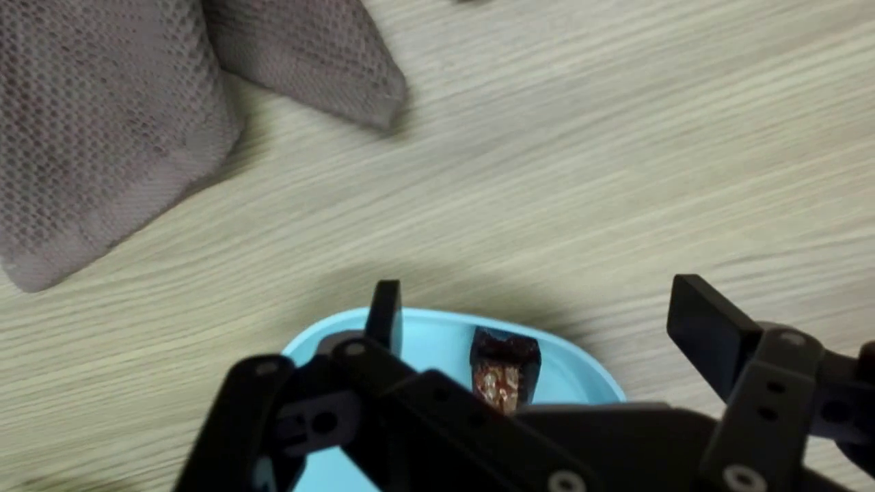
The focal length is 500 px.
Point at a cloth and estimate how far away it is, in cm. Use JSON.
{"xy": [123, 121], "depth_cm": 25.3}
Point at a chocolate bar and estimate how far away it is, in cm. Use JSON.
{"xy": [506, 352], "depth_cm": 23.5}
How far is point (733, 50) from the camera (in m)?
0.238
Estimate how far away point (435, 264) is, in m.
0.258
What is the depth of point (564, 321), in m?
0.258
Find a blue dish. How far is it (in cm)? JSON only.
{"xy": [575, 381], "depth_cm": 26.0}
